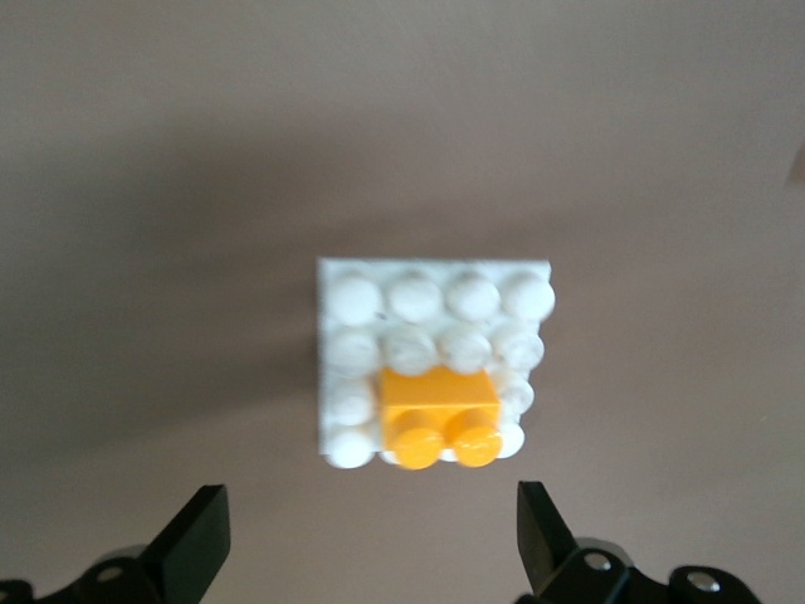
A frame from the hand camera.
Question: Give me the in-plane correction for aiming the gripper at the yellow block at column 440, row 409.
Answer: 28 millimetres right / 2 millimetres up

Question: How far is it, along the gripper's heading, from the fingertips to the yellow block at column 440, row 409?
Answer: 88 millimetres

